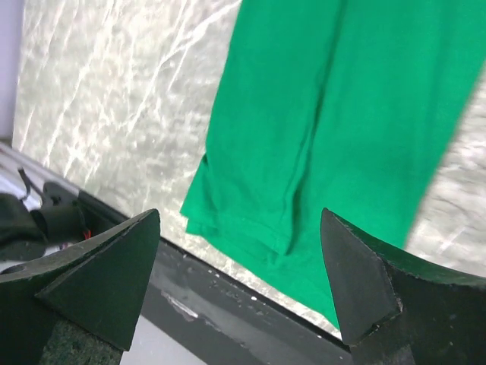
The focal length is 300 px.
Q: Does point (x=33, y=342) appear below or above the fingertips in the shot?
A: Below
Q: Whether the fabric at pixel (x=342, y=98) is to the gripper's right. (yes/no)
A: Yes
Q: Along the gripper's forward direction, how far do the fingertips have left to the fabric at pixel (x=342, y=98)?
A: 15.2 centimetres
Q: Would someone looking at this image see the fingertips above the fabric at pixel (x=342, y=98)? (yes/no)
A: No
